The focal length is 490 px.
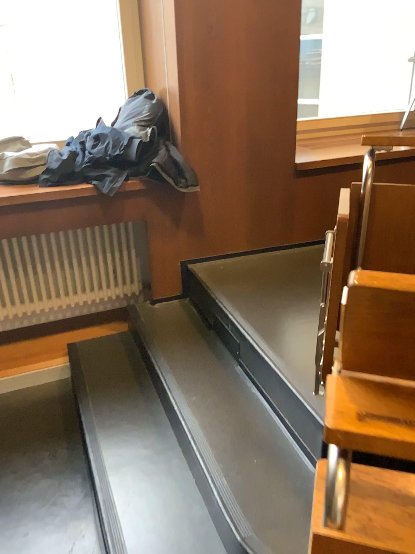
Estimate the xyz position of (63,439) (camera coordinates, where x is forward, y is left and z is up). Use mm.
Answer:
(2078, 614, -690)

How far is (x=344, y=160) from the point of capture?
259 cm

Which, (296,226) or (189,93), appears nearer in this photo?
(189,93)

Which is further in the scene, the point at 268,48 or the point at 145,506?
the point at 268,48

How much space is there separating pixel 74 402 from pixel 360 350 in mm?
1905

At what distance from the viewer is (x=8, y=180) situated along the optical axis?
2185 mm

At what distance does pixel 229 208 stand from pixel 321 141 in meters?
1.01

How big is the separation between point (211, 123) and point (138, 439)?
142 centimetres

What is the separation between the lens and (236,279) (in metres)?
2.36

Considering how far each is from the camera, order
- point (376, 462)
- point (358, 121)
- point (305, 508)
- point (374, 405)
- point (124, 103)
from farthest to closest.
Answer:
point (358, 121), point (124, 103), point (305, 508), point (376, 462), point (374, 405)

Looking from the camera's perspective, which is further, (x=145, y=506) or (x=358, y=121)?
(x=358, y=121)

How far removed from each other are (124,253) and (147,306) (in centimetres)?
35

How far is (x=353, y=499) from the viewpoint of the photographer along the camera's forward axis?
0.65 meters

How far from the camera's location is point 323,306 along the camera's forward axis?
1123 mm

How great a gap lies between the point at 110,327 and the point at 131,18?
167 cm

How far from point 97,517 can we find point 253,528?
0.64 m

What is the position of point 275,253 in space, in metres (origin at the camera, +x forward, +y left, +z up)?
(2.65, -0.37, 0.12)

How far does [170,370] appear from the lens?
1988 mm

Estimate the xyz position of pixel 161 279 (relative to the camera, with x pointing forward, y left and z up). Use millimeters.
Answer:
(2501, 237, -12)

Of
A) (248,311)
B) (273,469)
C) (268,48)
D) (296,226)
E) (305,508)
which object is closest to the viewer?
(305,508)

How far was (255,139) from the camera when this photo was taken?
235 centimetres

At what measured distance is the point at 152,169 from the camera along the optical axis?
2.22 m

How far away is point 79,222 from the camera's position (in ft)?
7.23
